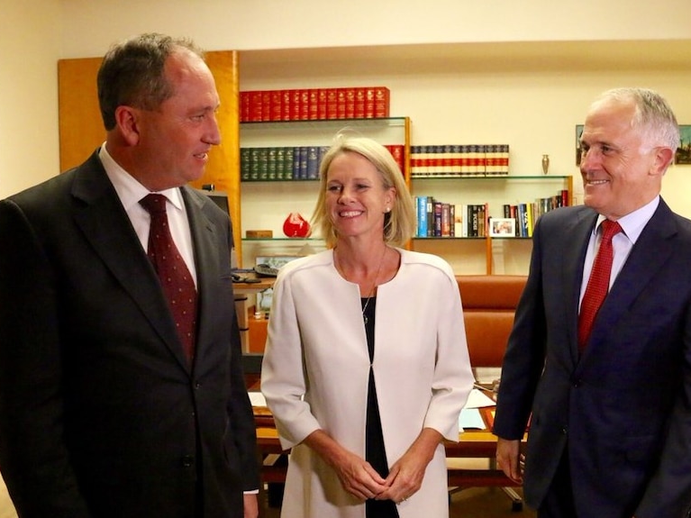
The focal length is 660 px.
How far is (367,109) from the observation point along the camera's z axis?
17.1 ft

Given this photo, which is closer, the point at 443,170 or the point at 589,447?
the point at 589,447

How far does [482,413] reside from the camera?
2.30m

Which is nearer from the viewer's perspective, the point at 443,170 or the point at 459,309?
the point at 459,309

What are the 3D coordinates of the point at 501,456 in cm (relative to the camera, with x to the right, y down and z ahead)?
(43, 55, 181)

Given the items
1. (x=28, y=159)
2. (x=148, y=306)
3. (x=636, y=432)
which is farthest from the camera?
(x=28, y=159)

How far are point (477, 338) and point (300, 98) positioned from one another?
284cm

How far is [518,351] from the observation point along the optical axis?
1.75 metres

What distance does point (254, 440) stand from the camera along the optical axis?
1.60 metres

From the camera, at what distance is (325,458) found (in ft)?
5.53

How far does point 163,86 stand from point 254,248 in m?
4.34

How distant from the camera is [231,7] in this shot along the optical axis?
4.83m

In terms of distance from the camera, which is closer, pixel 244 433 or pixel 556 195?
pixel 244 433

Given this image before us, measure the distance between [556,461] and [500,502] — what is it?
5.96 ft

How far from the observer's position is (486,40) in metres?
4.63

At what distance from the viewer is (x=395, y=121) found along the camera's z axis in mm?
5289

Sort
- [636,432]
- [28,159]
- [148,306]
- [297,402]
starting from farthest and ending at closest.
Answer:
[28,159] > [297,402] > [636,432] > [148,306]

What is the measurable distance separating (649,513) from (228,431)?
3.06ft

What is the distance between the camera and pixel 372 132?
210 inches

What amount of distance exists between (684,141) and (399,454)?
4.70 meters

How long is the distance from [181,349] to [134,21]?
4.33 metres

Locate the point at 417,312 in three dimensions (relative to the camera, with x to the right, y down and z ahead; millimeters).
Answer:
(192, 141, 1745)

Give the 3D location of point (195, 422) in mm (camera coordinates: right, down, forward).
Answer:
(-299, 326, 1324)
